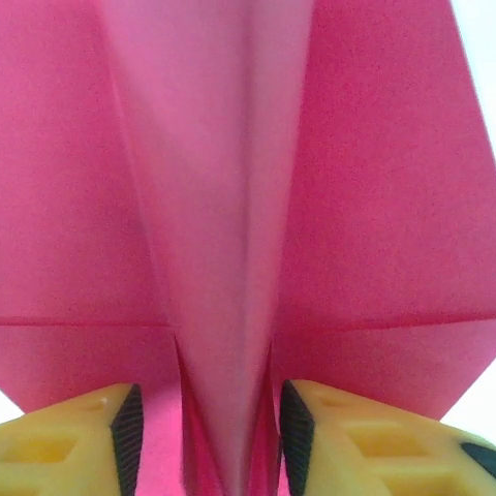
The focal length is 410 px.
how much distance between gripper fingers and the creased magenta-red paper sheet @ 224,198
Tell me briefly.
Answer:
The distance separating the creased magenta-red paper sheet @ 224,198 from the fingertips is 1.8 in.
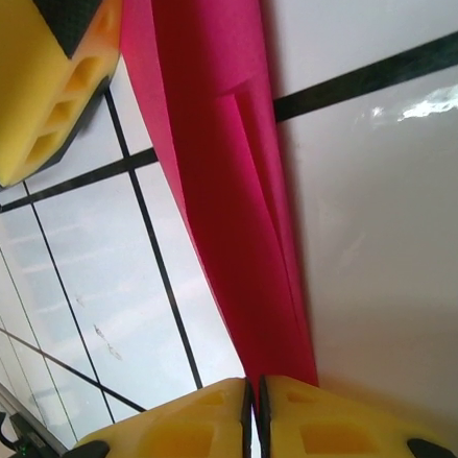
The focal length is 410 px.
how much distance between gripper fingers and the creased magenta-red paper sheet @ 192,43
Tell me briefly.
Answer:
The distance separating the creased magenta-red paper sheet @ 192,43 from the fingertips is 3.0 in.
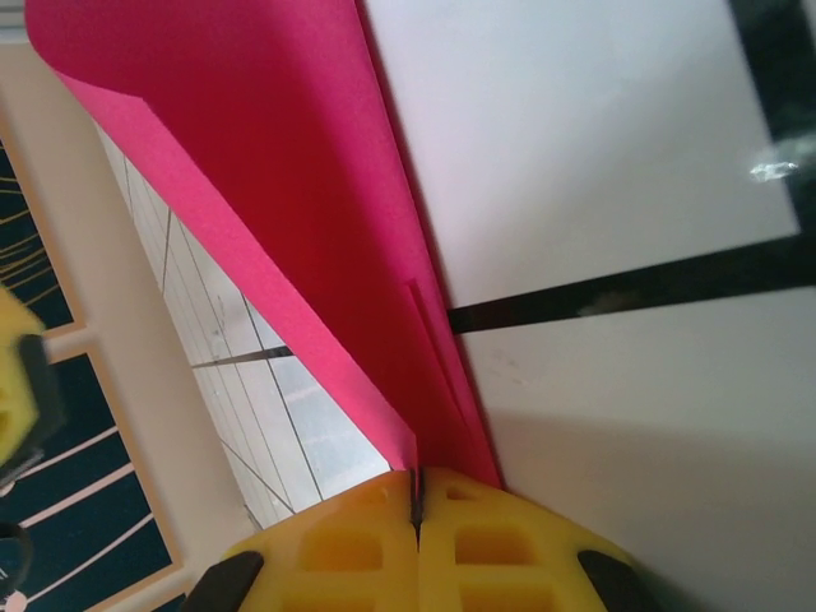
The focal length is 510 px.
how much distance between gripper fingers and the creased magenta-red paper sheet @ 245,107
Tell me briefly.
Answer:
The distance separating the creased magenta-red paper sheet @ 245,107 from the fingertips is 2.8 in.
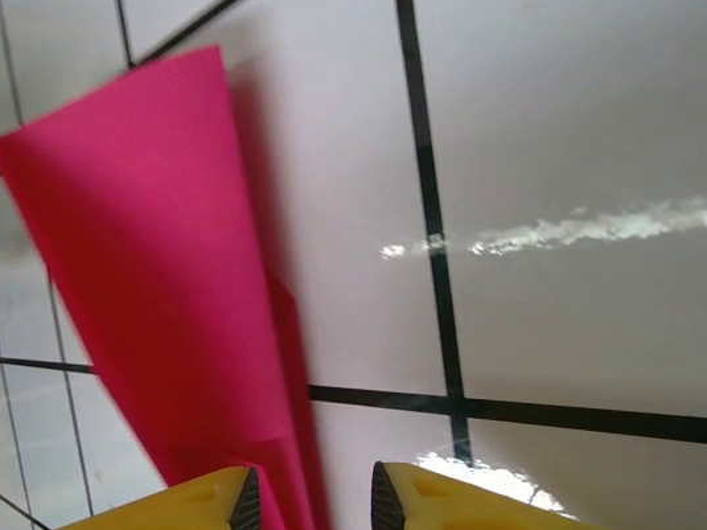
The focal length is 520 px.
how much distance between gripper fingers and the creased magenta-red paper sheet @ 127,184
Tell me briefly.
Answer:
The distance separating the creased magenta-red paper sheet @ 127,184 from the fingertips is 3.8 in.
